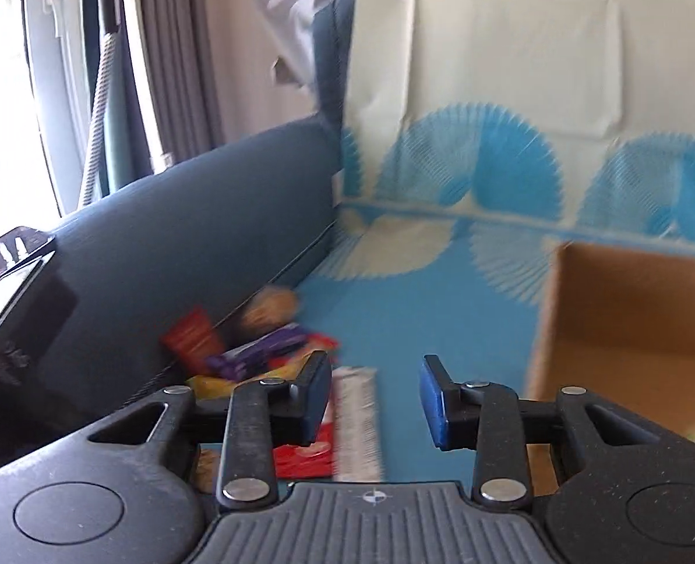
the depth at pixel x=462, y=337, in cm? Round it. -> approx. 45 cm
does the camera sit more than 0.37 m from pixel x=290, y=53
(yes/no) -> yes
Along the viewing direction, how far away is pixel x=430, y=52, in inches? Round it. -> approx. 23 in
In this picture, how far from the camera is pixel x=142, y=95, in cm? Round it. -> approx. 73 cm
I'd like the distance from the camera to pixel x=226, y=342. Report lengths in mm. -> approx. 459 mm
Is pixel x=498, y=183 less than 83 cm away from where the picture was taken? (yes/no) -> yes
